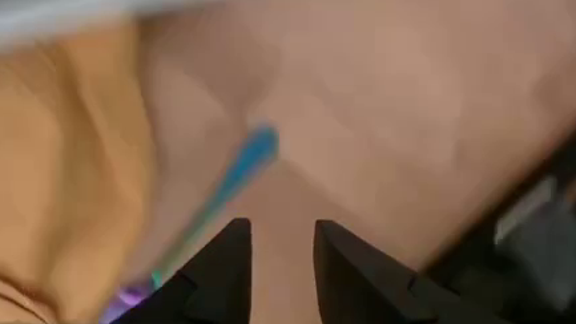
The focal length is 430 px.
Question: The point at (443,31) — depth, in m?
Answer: 0.302

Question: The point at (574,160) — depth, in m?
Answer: 0.360

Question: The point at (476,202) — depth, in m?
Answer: 0.365

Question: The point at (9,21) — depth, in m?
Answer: 0.234

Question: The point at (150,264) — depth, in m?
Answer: 0.321

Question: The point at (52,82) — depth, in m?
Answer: 0.236

